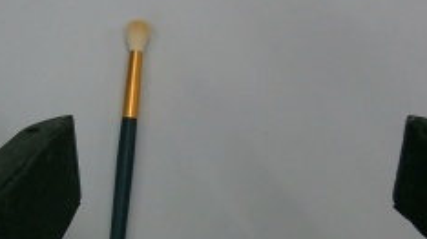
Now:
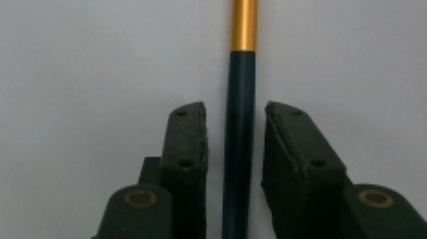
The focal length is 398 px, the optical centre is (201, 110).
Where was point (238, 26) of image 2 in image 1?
[127, 103]
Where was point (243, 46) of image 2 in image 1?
[129, 114]
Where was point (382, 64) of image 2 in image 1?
[211, 129]
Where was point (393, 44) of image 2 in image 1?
[218, 118]
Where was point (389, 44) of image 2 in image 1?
[216, 118]
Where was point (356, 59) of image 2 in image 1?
[197, 125]
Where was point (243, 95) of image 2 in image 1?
[128, 144]
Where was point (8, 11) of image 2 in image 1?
out of view
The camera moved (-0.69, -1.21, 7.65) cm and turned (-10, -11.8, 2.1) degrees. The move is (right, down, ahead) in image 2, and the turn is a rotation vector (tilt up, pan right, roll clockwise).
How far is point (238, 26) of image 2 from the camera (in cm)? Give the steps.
Match in image 1: (127, 103)
Lens distortion: small
With the camera's turn undone = (127, 103) rotated by (10, 11.8, -2.1) degrees = (208, 34)
Shift in x = 208 − 238 = -30 px
Pixels from centre = 208 − 201 = 7 px
Depth = (focal length × move right − pixels from centre × move ahead) / shift = (398 × (-0.69) − 7 × 7.65) / (-30) = (-274.62 − 53.55) / (-30) = -328.17 / (-30) = 10.9 cm
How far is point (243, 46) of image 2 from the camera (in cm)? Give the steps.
Match in image 1: (129, 114)
Lens distortion: small
With the camera's turn undone = (129, 114) rotated by (10, 11.8, -2.1) degrees = (210, 45)
Shift in x = 210 − 243 = -33 px
Pixels from centre = 210 − 201 = 9 px
Depth = (focal length × move right − pixels from centre × move ahead) / shift = (398 × (-0.69) − 9 × 7.65) / (-33) = (-274.62 − 68.85) / (-33) = -343.47 / (-33) = 10.4 cm
